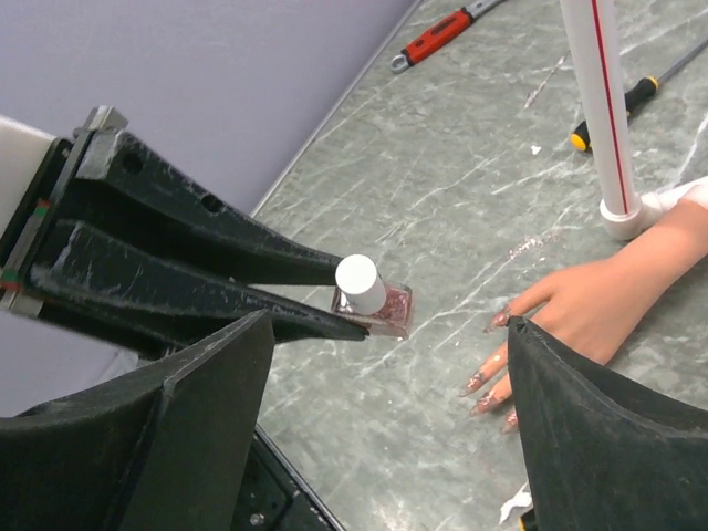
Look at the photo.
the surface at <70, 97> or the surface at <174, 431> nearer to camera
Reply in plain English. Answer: That would be the surface at <174, 431>.
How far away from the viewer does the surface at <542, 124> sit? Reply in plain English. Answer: Estimated at 0.527 m.
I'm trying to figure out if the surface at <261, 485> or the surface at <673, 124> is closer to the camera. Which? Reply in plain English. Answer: Looks like the surface at <673, 124>.
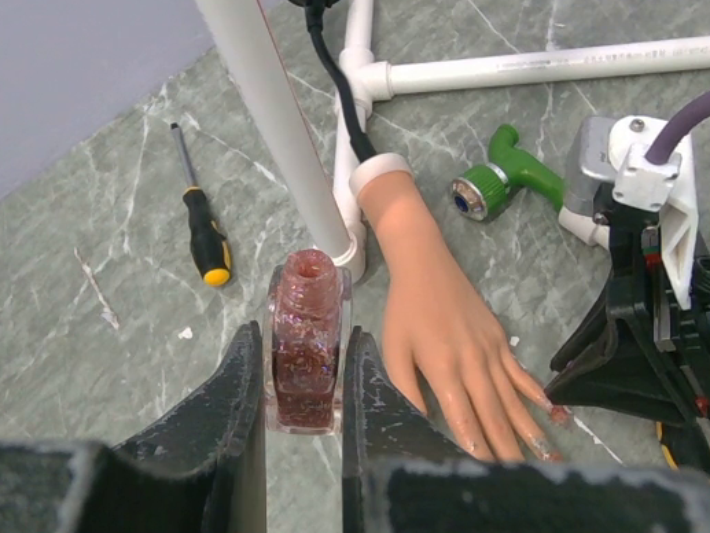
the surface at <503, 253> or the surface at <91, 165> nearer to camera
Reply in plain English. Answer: That would be the surface at <503, 253>.
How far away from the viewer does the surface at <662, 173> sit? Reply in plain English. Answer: Estimated at 0.217 m.
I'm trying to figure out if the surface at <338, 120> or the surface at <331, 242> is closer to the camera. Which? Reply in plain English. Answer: Looks like the surface at <331, 242>.
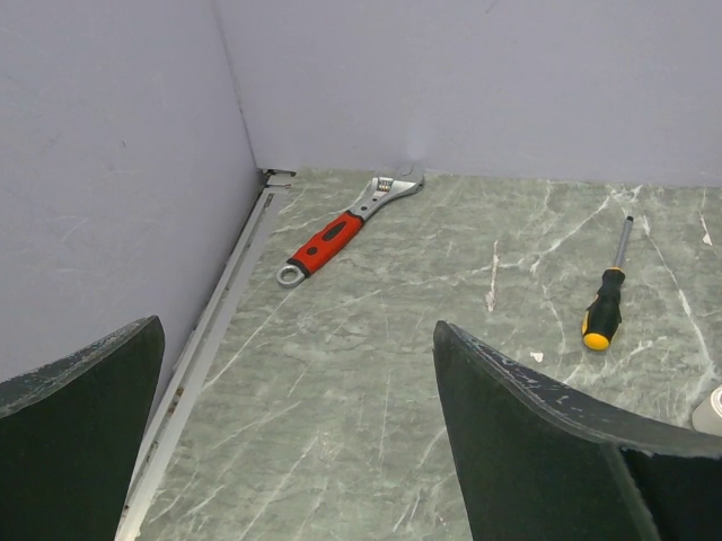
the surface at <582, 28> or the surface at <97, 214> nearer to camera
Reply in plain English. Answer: That would be the surface at <97, 214>.
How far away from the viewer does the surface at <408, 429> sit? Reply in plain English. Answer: Estimated at 0.446 m.
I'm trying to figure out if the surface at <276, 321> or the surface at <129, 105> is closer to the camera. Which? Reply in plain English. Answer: Looks like the surface at <129, 105>.
